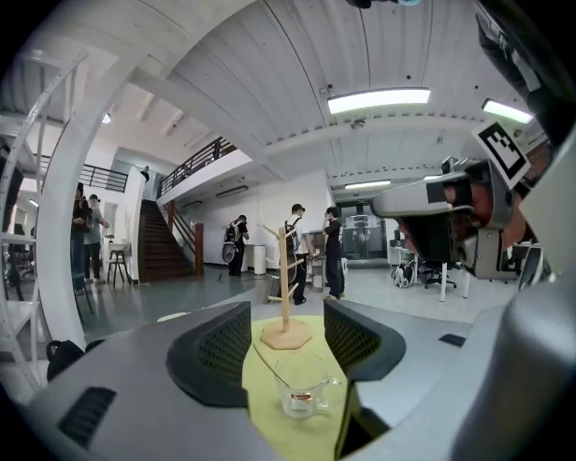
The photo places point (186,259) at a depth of 11.1 feet.
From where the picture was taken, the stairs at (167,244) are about 10.7 feet away.
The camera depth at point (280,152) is 8.1 feet.
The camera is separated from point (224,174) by 9.8 feet.
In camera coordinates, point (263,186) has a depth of 13.1 feet.
